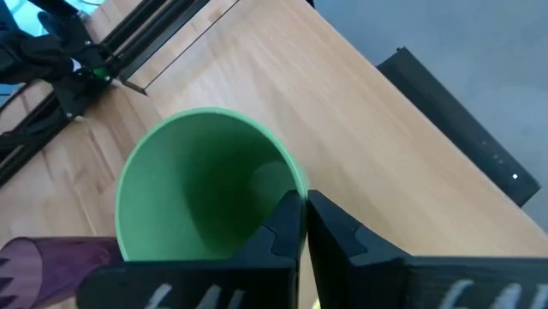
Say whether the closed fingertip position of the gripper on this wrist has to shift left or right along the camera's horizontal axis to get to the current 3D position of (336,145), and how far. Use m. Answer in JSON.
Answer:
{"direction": "right", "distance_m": 0.039}

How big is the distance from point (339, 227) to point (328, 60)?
216 millimetres

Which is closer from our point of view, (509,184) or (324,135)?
(324,135)

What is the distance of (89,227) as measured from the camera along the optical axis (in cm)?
49.4

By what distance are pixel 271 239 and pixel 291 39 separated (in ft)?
0.806

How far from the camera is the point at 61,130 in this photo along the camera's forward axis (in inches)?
21.95

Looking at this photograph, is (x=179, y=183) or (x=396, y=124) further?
(x=396, y=124)

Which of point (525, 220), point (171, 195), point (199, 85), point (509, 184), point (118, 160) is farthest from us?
point (509, 184)

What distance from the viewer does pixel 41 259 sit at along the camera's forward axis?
305mm

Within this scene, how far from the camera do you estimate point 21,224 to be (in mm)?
544

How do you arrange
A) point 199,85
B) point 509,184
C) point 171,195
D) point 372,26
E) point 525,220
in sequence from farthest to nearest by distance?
1. point 372,26
2. point 509,184
3. point 199,85
4. point 525,220
5. point 171,195

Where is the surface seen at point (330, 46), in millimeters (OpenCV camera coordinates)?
(48, -101, 259)

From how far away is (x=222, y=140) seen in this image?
13.6 cm

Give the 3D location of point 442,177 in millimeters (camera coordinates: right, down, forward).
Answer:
(126, 17, 214)

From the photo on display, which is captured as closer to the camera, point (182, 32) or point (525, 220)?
point (525, 220)

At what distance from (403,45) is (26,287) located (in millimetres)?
1320

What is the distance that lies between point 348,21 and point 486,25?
0.536 meters

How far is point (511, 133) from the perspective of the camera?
985 millimetres

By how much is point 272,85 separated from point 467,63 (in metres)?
1.128

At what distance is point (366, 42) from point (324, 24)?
1069mm

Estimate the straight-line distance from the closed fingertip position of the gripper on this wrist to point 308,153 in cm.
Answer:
14.2

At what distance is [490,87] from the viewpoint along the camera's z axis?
1.034m

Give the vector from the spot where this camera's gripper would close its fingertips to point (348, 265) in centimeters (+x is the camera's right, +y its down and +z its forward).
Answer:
(0.4, 0.5, -5.1)

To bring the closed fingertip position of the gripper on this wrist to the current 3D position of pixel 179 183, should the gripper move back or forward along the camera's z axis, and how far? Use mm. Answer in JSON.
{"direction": "forward", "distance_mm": 29}

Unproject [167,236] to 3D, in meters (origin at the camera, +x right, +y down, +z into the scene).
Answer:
(-0.052, 0.038, 0.128)

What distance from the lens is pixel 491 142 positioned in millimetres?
611

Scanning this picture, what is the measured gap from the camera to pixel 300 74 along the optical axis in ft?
0.866
